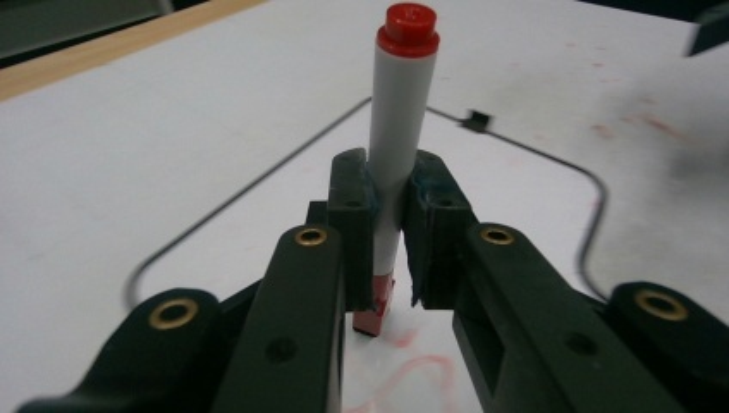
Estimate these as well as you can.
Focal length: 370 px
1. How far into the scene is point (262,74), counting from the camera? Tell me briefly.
It's 29 cm away.
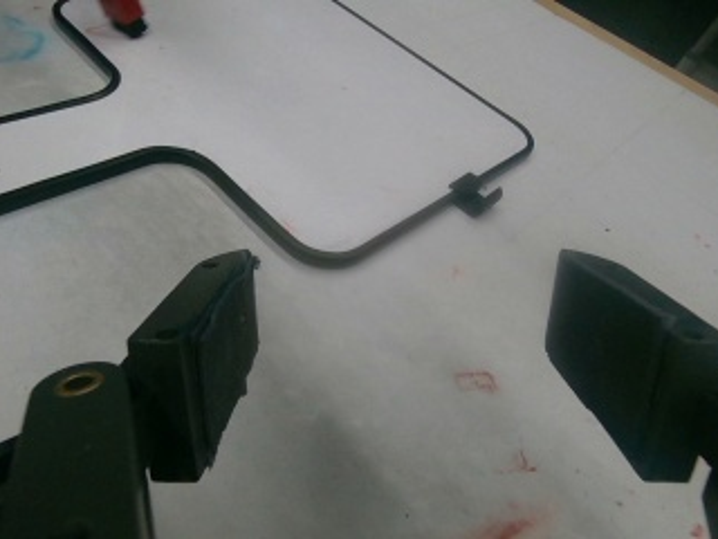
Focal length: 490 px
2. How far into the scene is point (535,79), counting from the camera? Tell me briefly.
It's 31 cm away.
